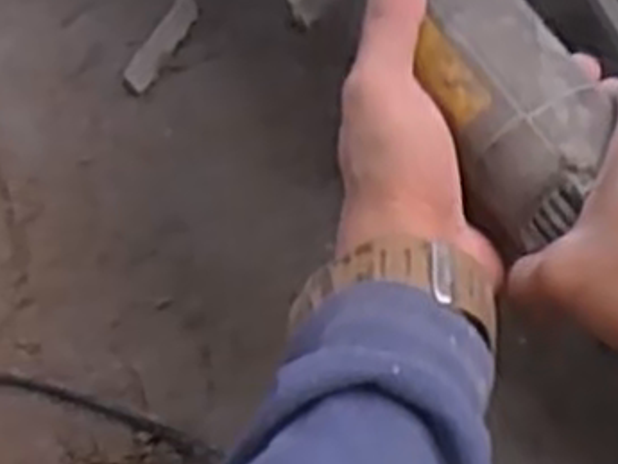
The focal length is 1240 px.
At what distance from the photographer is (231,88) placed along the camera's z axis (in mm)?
754

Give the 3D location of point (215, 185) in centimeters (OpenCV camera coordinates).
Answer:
(-5.5, -2.7, 73.0)

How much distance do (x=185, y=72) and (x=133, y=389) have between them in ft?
0.643

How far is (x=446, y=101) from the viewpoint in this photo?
45.4 cm

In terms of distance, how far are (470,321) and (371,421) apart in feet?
0.212

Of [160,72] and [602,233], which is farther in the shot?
[160,72]

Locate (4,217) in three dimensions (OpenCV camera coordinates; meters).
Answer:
(-0.176, -0.008, 0.715)

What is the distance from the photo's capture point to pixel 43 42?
29.81 inches

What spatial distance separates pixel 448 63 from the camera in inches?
17.87

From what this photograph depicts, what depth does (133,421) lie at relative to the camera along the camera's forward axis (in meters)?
0.683

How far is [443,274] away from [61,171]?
1.220 ft

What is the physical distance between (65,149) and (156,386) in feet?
0.496

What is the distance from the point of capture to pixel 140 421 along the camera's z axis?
2.240 feet

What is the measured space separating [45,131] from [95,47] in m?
0.063

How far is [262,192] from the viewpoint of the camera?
28.92 inches

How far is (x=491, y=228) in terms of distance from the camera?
45.7cm

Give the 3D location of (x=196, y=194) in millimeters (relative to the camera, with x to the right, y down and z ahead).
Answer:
(-66, -22, 724)

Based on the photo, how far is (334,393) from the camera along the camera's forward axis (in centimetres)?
36.3

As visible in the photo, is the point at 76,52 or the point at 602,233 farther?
the point at 76,52

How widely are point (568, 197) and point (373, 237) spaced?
0.231 feet
